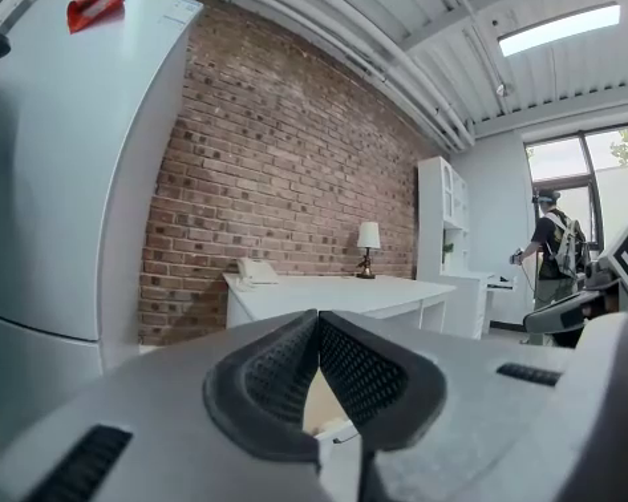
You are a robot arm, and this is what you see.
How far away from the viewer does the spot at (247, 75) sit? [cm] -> 85.8 cm
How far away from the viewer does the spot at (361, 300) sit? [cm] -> 75.7 cm
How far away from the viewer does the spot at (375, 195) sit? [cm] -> 152.5 cm
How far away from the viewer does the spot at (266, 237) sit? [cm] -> 104.9 cm
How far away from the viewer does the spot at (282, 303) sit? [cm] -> 61.0 cm
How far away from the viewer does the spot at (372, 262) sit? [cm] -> 154.8 cm
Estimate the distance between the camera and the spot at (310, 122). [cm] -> 112.9 cm
